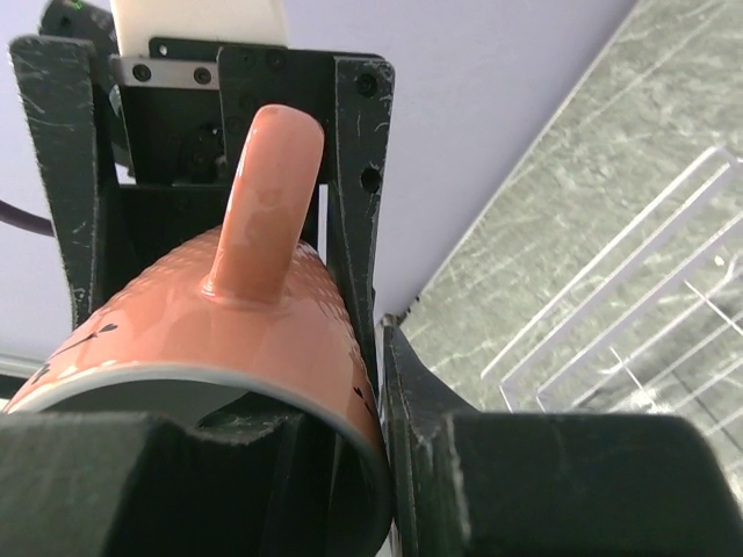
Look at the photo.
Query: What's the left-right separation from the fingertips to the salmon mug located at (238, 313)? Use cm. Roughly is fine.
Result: 2 cm left
